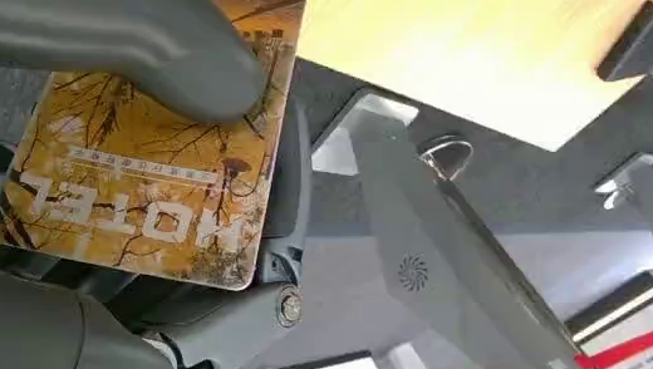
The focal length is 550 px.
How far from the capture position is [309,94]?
151.9 centimetres

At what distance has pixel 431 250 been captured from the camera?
1438mm

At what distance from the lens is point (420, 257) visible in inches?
57.45

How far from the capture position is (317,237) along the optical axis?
2221mm

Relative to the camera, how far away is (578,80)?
0.499m

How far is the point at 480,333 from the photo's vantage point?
1342 millimetres

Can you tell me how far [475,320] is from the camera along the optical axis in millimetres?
1349

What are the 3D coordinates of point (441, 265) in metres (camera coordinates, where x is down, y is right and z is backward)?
(0.204, 0.282, -1.414)

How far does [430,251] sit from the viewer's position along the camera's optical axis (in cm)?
143.7

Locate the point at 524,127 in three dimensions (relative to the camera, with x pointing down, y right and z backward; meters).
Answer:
(-0.051, 0.173, -0.511)

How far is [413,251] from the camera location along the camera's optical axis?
57.92 inches
